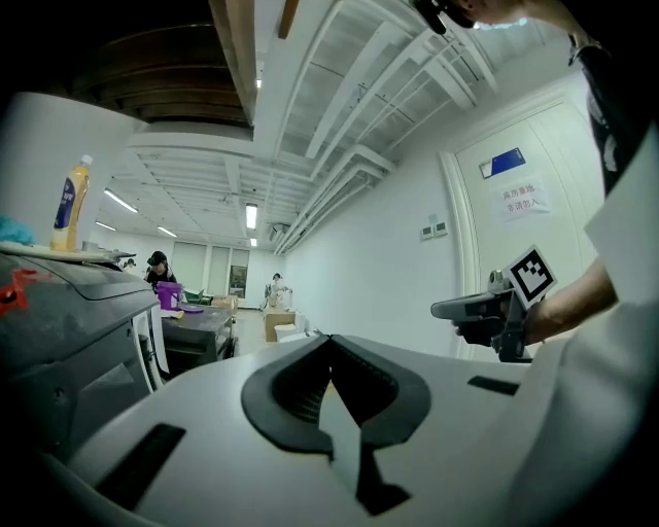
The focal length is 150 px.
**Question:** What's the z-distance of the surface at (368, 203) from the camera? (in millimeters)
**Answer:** 1797 mm

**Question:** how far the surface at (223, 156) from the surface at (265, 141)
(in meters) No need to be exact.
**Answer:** 0.62 m

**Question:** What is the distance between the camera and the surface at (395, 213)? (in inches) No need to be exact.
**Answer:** 55 in

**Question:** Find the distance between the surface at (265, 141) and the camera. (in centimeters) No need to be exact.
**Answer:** 122 cm

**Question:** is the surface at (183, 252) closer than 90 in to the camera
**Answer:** nope

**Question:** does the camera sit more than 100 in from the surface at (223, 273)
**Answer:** yep

